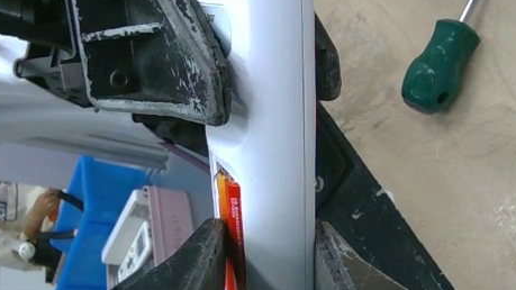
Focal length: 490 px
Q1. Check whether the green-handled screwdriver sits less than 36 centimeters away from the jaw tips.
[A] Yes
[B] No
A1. [A]

